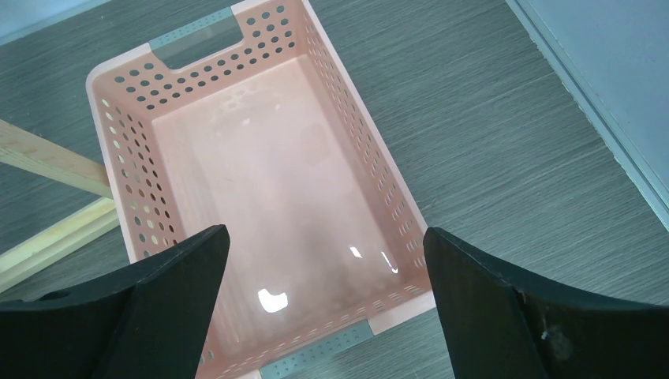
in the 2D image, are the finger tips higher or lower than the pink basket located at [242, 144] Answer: Lower.
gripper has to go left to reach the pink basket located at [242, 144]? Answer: Yes.
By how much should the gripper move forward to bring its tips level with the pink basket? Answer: 189 mm.
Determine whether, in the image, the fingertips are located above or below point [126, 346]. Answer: Above.
